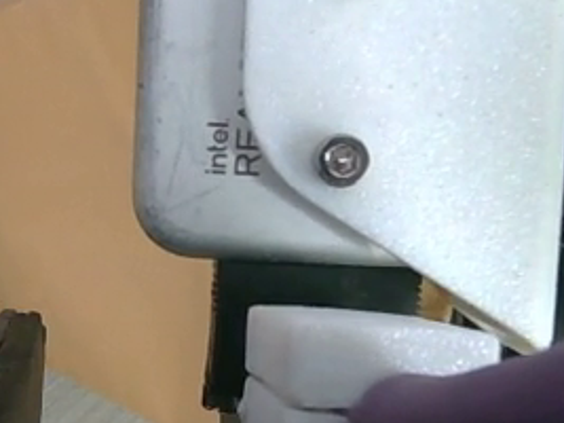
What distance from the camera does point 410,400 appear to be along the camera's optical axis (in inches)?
2.80

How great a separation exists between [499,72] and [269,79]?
0.074 ft

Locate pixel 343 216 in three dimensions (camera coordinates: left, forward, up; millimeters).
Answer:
(-6, 82, -1)

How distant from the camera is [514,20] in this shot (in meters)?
0.085

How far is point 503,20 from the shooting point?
0.085 metres

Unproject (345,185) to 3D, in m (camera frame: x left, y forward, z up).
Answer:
(-0.006, 0.081, 0.002)

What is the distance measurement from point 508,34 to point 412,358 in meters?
0.033

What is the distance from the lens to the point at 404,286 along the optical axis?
0.282ft

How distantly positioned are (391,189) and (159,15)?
2.9 cm

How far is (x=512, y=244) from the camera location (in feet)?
0.280

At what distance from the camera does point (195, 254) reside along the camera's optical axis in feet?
0.278

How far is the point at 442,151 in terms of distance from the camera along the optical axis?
0.084 meters

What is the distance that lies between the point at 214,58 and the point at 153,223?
0.018 metres

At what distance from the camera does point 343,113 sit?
0.082 m

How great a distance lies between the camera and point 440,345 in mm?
82

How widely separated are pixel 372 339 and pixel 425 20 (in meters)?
0.031

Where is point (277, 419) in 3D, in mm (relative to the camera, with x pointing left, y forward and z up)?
(1, 81, -20)

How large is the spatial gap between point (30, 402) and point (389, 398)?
0.238ft
